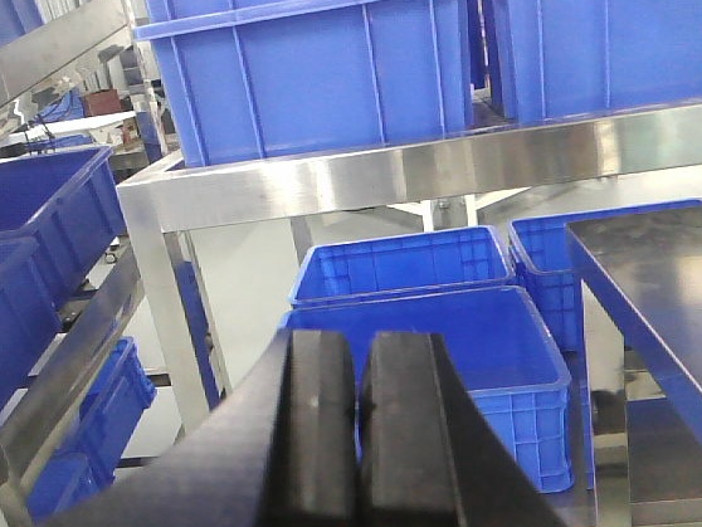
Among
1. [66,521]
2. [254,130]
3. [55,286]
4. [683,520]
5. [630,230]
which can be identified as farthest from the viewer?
[55,286]

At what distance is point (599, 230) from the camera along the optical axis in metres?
0.596

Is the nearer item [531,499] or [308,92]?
[531,499]

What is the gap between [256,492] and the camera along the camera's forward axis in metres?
0.069

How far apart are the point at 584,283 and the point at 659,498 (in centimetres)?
38.6

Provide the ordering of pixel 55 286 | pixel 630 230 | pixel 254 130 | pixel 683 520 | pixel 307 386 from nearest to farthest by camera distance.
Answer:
1. pixel 307 386
2. pixel 630 230
3. pixel 254 130
4. pixel 683 520
5. pixel 55 286

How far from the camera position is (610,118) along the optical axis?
1.905ft

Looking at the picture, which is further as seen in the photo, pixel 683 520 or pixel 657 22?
pixel 683 520

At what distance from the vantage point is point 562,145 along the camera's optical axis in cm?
59.2

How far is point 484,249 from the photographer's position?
140.5 cm

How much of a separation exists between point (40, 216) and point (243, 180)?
0.558m

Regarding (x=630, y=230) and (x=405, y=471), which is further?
(x=630, y=230)

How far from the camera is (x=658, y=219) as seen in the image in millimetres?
599

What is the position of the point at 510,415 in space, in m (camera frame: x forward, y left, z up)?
(0.812, -0.204, -0.195)

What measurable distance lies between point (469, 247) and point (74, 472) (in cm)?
89.4

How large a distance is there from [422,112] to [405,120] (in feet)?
0.060

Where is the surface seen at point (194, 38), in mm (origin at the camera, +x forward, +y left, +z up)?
(627, 160, 231)

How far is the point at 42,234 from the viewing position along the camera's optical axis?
100.6 centimetres

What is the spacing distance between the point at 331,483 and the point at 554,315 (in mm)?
1089

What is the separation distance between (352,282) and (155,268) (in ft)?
2.537

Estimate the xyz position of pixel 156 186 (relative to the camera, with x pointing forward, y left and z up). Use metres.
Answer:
(0.629, 0.198, 0.078)

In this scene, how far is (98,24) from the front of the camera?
1105 mm

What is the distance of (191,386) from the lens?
70.3 cm
